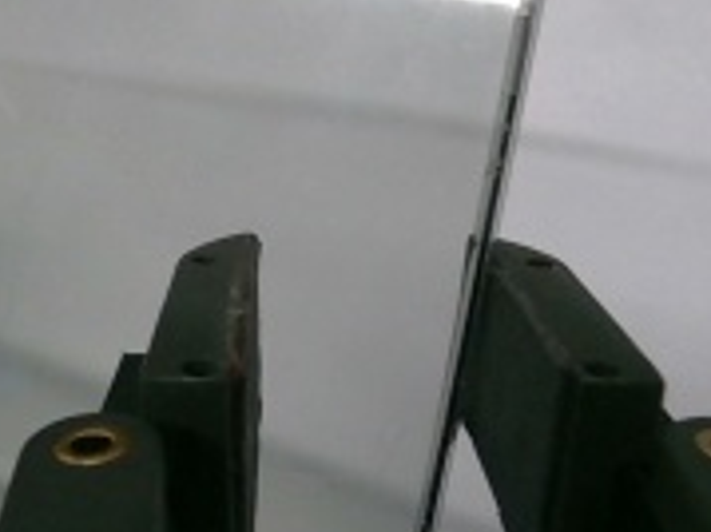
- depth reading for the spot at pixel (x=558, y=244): 197 millimeters.
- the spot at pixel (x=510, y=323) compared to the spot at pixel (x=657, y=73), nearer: The spot at pixel (x=510, y=323).
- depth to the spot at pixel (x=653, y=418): 76 millimeters.
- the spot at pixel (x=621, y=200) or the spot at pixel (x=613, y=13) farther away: The spot at pixel (x=613, y=13).
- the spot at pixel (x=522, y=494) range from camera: 85 millimeters.
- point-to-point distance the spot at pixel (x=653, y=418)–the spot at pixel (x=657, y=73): 164 millimeters.
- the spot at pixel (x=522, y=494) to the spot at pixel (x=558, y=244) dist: 119 millimeters.
